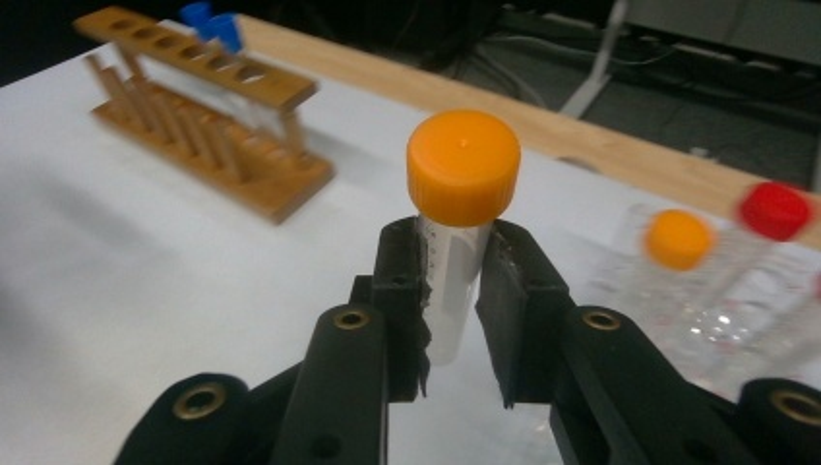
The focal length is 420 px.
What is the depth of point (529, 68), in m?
1.69
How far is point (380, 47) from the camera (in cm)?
157.8
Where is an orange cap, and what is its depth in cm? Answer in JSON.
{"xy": [461, 167], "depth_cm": 6.2}
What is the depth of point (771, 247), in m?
0.15
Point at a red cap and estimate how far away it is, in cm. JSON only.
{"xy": [775, 210], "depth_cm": 14.3}
